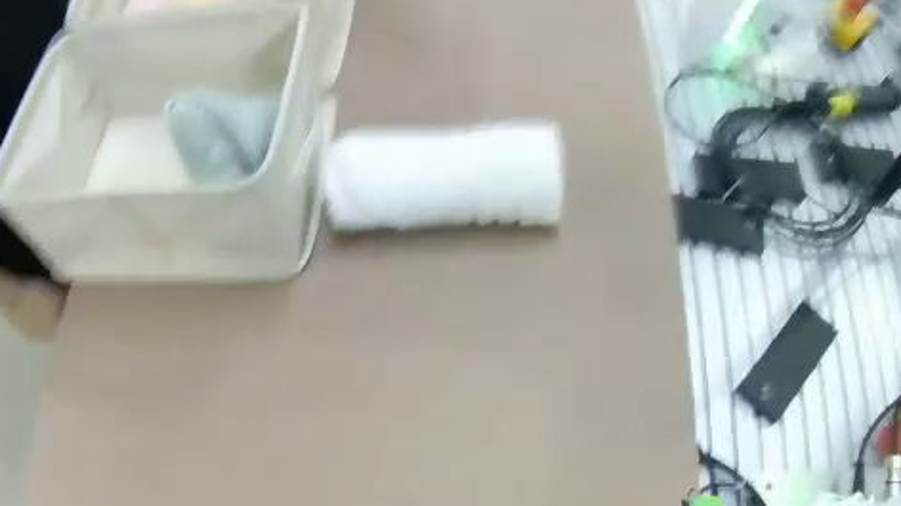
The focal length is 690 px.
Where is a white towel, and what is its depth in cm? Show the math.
Pixel: (481, 174)
Opposite edges: (325, 180), (562, 172)
Size in pixels = √((562 - 325)² + (180 - 172)²) = 237 px
Physical size ≈ 20.4 cm
Distance from the camera = focal length × physical size / size in pixels = 690 × 20.4 / 237 = 59.4 cm
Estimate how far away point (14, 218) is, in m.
0.548
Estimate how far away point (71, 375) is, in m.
0.602
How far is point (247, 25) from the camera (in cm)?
61.3
